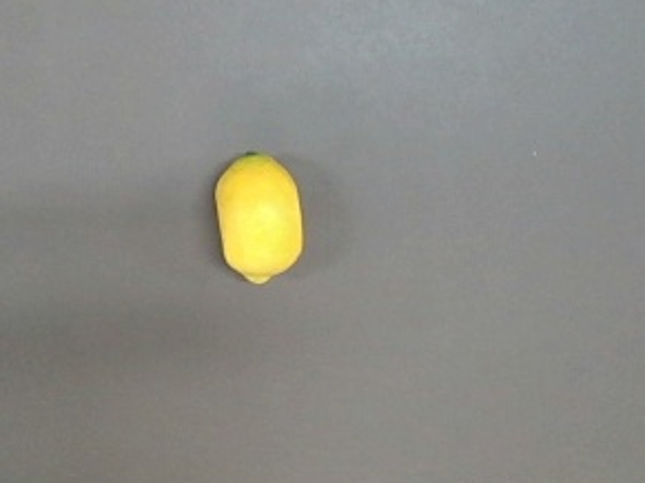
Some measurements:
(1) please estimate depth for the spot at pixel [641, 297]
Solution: I'd say 66.4 centimetres.
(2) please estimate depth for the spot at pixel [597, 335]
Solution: I'd say 66.7 centimetres.
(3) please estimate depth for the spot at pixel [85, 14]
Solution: I'd say 59.7 centimetres.
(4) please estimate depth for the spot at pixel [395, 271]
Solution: I'd say 64.8 centimetres.
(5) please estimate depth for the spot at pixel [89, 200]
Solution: I'd say 62.3 centimetres.
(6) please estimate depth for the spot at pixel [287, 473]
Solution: I'd say 67.3 centimetres.
